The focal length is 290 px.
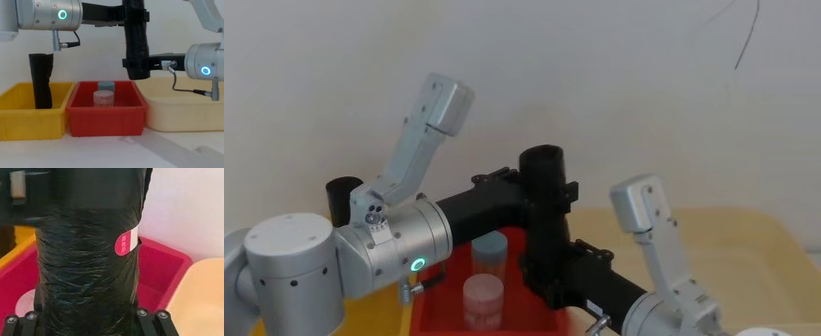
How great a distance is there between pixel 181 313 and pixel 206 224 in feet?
0.37

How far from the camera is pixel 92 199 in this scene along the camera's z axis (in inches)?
3.75

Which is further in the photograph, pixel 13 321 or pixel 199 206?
pixel 199 206

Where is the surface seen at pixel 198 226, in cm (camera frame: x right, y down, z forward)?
(10.8, -3.3, 37.7)

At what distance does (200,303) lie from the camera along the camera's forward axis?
14.85 inches

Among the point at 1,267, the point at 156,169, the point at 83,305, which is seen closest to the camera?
the point at 83,305

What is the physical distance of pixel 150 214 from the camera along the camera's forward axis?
1.324 ft

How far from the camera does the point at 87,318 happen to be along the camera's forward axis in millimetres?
134

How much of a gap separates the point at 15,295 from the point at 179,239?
225mm

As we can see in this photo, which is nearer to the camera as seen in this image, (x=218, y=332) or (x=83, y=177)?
(x=83, y=177)

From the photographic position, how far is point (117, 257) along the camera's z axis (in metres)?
0.12

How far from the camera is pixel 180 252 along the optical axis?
0.39 metres

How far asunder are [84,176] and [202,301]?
0.32 meters

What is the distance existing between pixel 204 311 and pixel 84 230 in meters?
0.31

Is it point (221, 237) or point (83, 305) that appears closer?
point (83, 305)

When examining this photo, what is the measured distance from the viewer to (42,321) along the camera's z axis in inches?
5.78

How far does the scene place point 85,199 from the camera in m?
0.10

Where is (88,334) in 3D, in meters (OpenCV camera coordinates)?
(-0.012, 0.039, 0.140)

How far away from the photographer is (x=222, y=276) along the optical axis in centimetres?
35.7

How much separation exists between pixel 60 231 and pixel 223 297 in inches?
12.18

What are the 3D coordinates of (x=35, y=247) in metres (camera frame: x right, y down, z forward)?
(-0.096, -0.005, 0.351)

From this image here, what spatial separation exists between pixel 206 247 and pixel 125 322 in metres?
0.27

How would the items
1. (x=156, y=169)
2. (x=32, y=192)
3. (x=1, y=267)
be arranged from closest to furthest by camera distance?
(x=32, y=192), (x=1, y=267), (x=156, y=169)
